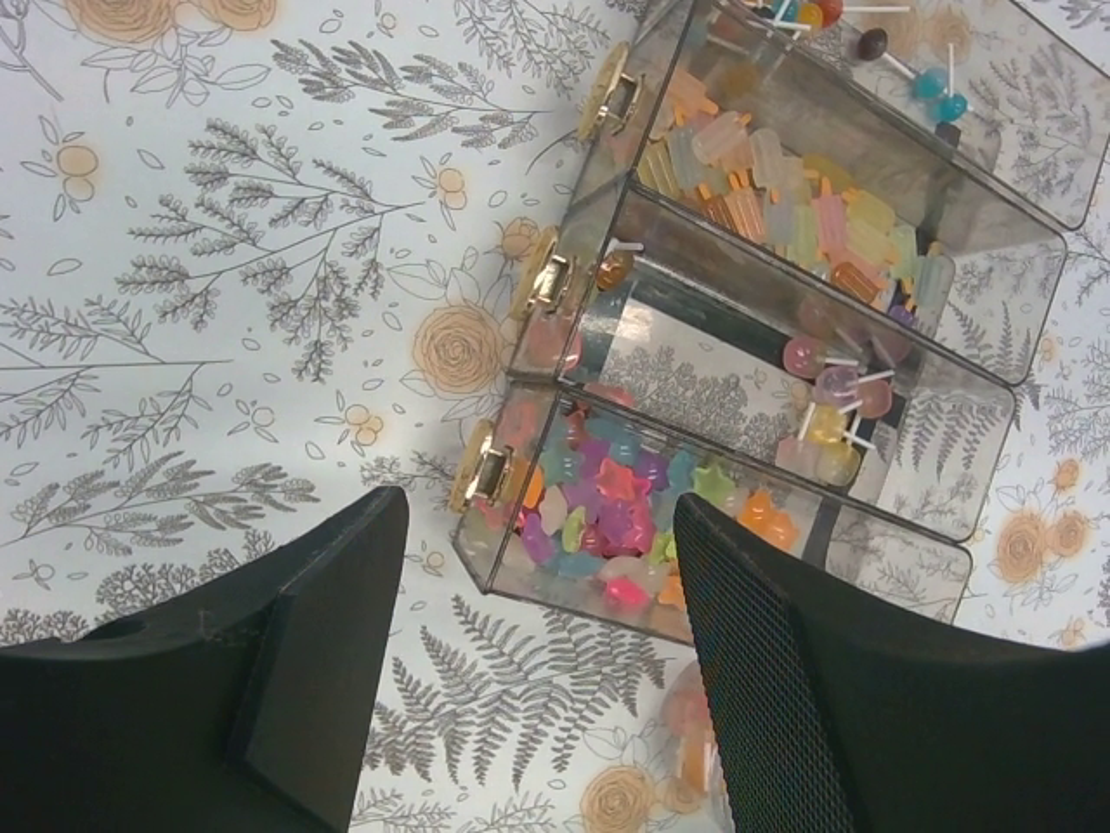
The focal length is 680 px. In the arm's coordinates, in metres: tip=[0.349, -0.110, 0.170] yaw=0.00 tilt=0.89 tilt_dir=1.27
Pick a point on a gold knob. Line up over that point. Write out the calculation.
Gold knob: pixel (595, 111)
Going straight down, the gripper lands at: (419, 450)
Gap right in the picture ≈ 0.067 m
Gap up in the picture ≈ 0.140 m
Picture right, in the arm's axes = (cos(yaw), sin(yaw)) = (cos(0.00), sin(0.00)) = (1.000, 0.000)
Picture up, in the arm's axes = (-sin(yaw), cos(yaw)) = (0.000, 1.000)
Move = gap right × picture right + gap up × picture up = 0.067 × (1.000, 0.000) + 0.140 × (0.000, 1.000) = (0.067, 0.140) m
Goal = tip + move = (0.349, -0.110) + (0.067, 0.140) = (0.416, 0.030) m
Distance to move = √(0.067² + 0.140²) = 0.155 m
Lined up before moving (within 0.02 m)? 0.155 ≥ 0.02, so no
